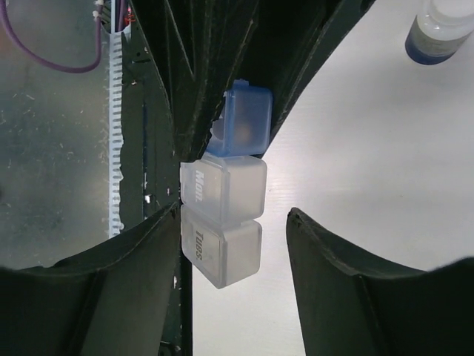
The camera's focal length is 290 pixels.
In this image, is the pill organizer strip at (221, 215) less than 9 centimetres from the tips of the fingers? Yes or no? yes
